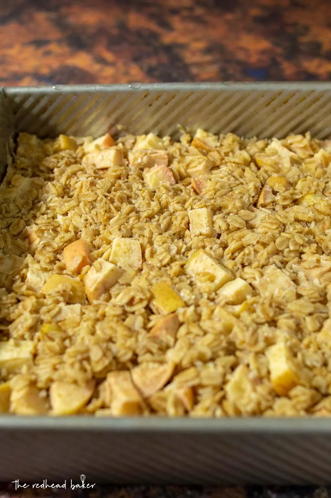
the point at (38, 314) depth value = 28.1 centimetres
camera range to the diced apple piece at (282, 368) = 25.2 centimetres
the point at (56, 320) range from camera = 27.8 centimetres
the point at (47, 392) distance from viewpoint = 25.7 centimetres
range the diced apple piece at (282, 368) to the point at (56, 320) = 8.8 centimetres
